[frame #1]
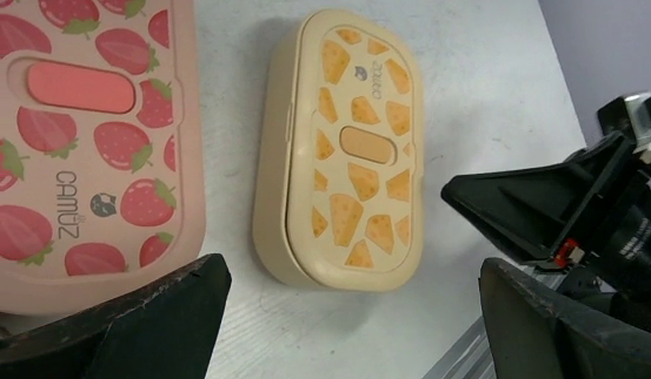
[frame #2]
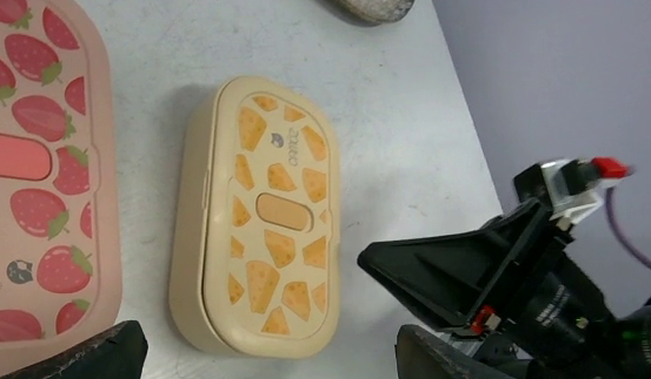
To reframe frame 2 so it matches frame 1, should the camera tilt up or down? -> Down.
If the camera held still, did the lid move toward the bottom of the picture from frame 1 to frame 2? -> Yes.
